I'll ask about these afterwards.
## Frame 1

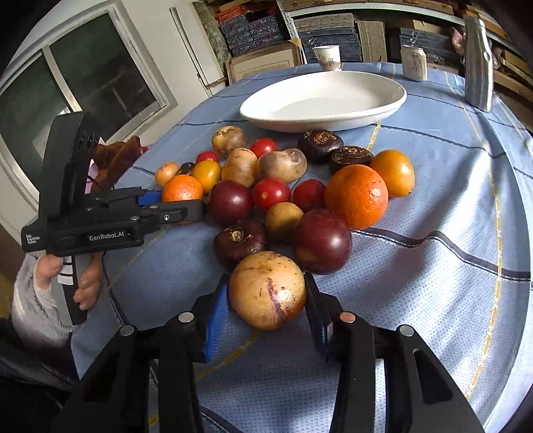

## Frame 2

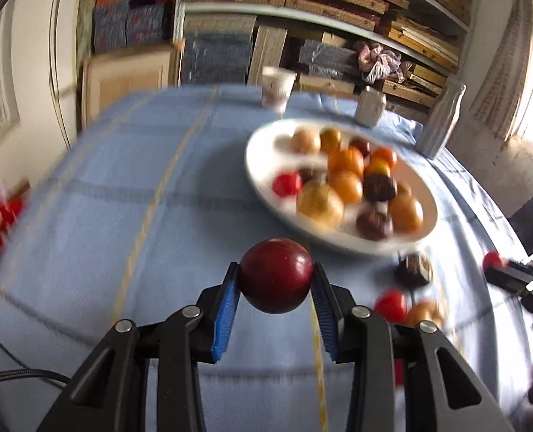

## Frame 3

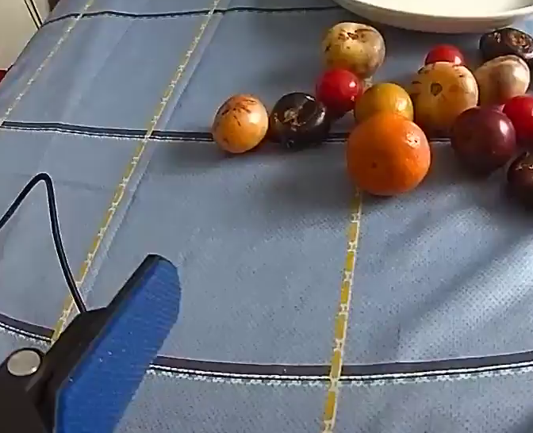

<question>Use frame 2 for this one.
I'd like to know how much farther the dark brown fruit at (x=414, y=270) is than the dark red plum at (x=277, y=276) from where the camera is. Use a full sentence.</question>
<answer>Depth-wise, the dark brown fruit at (x=414, y=270) exceeds the dark red plum at (x=277, y=276) by 0.077 m.</answer>
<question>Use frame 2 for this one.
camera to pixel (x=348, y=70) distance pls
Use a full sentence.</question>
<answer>Along the camera's viewing axis, pixel (x=348, y=70) is 1.098 m out.</answer>
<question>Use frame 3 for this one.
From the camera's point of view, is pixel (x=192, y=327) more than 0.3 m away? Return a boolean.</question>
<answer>False</answer>
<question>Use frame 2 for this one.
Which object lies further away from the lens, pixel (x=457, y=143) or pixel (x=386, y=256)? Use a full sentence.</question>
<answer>Seen from the camera, of pixel (x=457, y=143) and pixel (x=386, y=256) the further one is pixel (x=457, y=143).</answer>
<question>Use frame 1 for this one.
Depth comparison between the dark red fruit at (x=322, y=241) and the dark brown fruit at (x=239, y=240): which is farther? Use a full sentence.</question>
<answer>Of the dark red fruit at (x=322, y=241) and the dark brown fruit at (x=239, y=240), the camera is farther from the dark brown fruit.</answer>
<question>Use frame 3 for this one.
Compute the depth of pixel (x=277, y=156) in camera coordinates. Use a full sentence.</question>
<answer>Pixel (x=277, y=156) has a depth from the camera of 0.315 m.</answer>
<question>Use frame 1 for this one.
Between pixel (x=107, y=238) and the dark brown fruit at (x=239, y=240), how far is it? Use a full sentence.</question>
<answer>The distance from the dark brown fruit at (x=239, y=240) to pixel (x=107, y=238) is 0.092 m.</answer>
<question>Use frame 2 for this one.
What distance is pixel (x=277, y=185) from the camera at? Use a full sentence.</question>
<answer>The picture puts pixel (x=277, y=185) at a depth of 0.228 m.</answer>
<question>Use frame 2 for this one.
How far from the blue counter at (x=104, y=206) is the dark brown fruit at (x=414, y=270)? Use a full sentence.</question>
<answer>The direct distance between the dark brown fruit at (x=414, y=270) and the blue counter at (x=104, y=206) works out to 0.329 m.</answer>
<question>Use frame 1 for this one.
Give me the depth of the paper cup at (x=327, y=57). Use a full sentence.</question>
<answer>The camera's distance to the paper cup at (x=327, y=57) comes out to 0.371 m.</answer>
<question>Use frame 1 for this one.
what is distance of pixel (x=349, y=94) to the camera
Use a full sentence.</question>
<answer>The camera depth at pixel (x=349, y=94) is 0.277 m.</answer>
